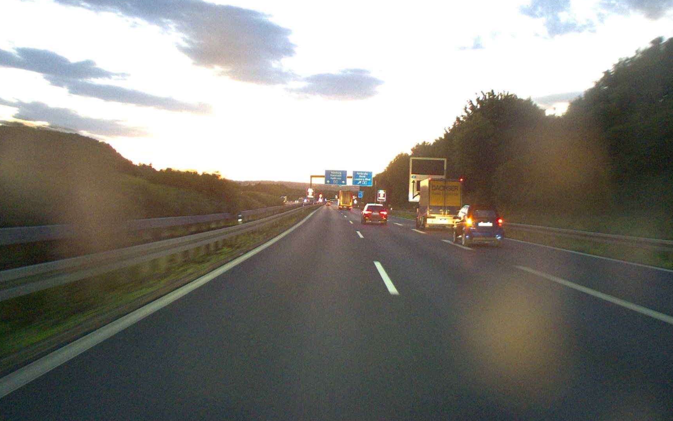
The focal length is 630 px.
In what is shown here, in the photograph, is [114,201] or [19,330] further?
[114,201]

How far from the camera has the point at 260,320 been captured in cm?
850

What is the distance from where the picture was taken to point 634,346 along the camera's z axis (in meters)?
6.91

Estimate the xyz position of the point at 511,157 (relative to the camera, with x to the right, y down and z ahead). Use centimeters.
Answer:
(1693, -490, 6080)

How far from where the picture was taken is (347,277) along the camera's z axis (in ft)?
44.2

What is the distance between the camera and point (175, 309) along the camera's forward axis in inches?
368

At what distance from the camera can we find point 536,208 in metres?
46.3

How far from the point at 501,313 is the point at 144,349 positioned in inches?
194

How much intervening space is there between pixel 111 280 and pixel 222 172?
10481mm

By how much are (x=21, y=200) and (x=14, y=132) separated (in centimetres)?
295

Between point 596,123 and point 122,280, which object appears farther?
point 596,123

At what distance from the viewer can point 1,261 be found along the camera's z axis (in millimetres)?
7634

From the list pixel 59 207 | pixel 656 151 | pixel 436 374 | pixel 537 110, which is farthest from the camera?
pixel 537 110

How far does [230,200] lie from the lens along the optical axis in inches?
865

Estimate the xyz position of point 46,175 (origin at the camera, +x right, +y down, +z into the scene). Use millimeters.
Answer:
(-4325, -497, 9565)

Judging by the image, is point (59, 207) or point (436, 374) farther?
point (59, 207)

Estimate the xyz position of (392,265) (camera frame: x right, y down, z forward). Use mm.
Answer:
(1428, 1343, 16244)

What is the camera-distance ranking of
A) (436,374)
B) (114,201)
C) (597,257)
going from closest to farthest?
1. (436,374)
2. (114,201)
3. (597,257)

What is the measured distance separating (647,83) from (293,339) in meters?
43.0

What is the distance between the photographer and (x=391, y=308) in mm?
9557

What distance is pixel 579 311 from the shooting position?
9348 mm

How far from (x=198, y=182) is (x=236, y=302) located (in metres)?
11.0

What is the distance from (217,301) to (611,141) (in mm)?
28825
